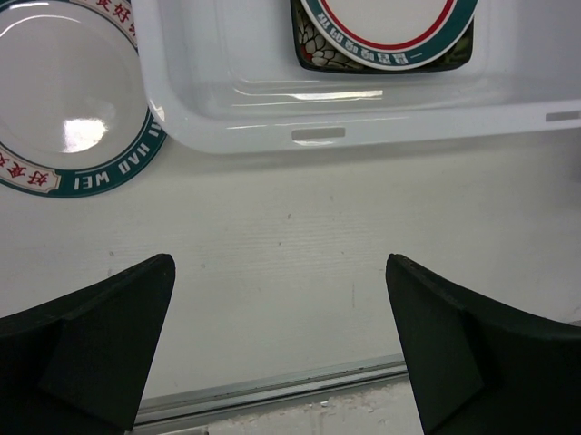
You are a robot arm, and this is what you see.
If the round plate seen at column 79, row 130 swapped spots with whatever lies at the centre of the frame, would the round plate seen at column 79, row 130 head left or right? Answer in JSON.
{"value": "right"}
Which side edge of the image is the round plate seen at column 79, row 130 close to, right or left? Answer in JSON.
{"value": "left"}
